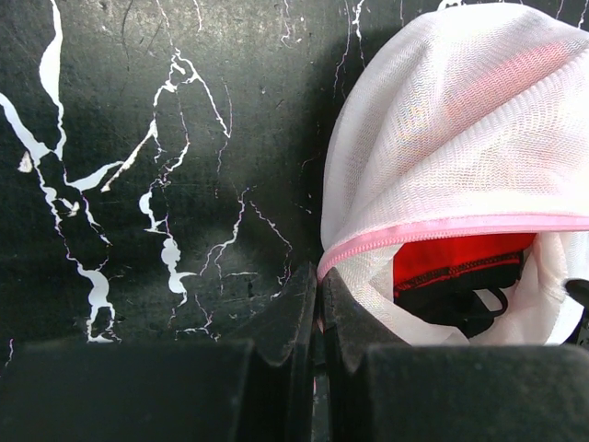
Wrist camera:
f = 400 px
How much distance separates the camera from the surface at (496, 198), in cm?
Maybe 12.2 cm.
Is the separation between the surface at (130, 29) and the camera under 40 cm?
yes
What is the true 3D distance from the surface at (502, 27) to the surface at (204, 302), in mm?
That's roughly 183 mm.
